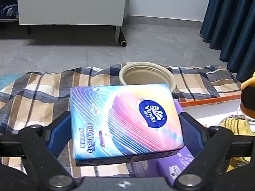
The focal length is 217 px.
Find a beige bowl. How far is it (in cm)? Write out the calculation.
Position in the image: (146, 75)
Endpoints: (119, 71), (175, 79)
Span in pixels = sqrt((175 - 119)^2 + (79 - 71)^2) = 57 px
Real span: about 9.0 cm
Distance = focal length * real span / span in pixels = 217 * 9.0 / 57 = 34.3 cm
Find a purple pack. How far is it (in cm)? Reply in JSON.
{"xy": [171, 165], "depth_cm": 21.2}
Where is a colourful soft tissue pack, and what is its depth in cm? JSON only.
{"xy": [127, 122], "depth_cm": 13.0}
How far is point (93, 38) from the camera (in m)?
1.49
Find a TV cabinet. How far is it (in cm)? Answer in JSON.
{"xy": [71, 6], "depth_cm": 114.8}
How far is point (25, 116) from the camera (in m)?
0.35
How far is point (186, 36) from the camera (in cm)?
172.7
